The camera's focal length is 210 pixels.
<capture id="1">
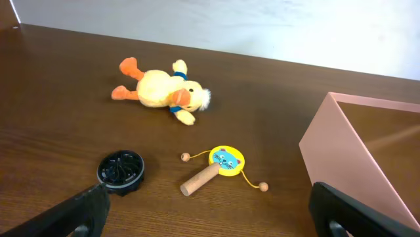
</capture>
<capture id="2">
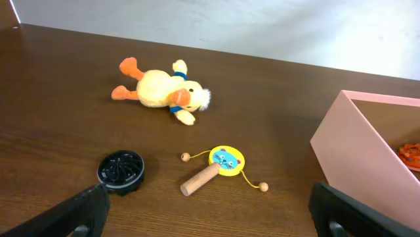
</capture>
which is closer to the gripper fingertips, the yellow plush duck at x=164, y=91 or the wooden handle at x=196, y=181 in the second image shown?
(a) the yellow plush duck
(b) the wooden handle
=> b
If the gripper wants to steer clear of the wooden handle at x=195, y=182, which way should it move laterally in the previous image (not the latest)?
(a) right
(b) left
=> a
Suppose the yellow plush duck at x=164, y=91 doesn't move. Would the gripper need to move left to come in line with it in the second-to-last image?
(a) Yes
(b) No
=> a
